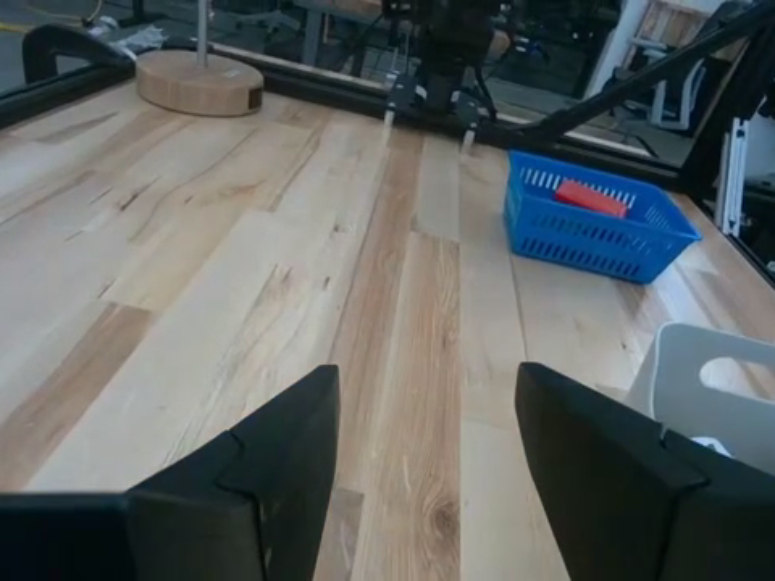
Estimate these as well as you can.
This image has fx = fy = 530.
the blue tray at (627, 249) side relative to gripper (left/right):
right
